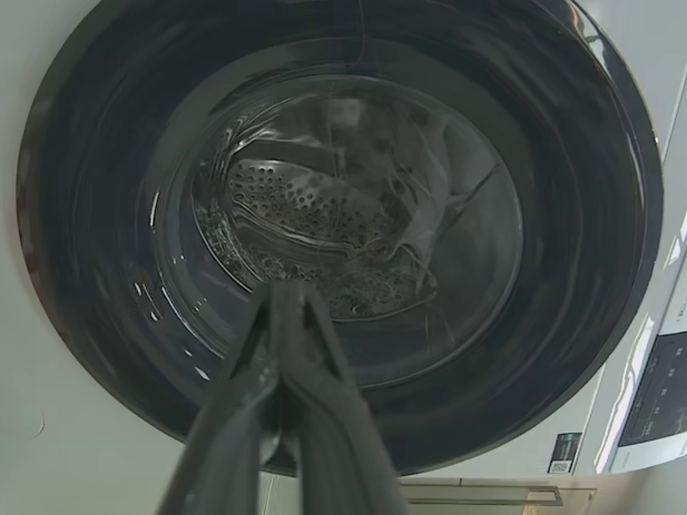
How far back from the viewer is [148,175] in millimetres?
410

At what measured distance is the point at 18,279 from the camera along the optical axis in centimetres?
45.2

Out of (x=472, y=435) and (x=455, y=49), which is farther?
(x=472, y=435)

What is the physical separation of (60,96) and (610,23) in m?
0.369

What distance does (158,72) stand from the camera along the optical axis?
1.198 feet

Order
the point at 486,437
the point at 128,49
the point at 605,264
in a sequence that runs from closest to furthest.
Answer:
the point at 128,49 → the point at 605,264 → the point at 486,437

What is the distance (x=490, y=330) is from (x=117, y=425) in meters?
0.395

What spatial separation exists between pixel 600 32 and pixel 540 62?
38 mm

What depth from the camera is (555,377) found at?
47.5 cm

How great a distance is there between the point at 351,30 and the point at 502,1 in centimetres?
9.4

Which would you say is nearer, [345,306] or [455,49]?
[455,49]

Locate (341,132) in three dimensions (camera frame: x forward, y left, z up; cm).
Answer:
(43.9, 0.2, 9.9)

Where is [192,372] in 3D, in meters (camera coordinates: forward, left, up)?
(0.501, 0.144, -0.110)

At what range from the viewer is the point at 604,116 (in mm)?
370

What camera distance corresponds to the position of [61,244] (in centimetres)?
39.8

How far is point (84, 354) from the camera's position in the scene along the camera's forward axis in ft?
1.466

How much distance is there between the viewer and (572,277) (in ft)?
1.435

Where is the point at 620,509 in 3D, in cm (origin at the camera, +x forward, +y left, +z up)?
(294.4, -146.5, -134.1)

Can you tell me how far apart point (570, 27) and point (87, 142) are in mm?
327

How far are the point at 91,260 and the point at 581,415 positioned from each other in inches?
18.99

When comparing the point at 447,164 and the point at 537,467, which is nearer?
the point at 447,164

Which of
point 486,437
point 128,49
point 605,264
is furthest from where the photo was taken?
point 486,437

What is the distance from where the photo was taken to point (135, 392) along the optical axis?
48.0cm
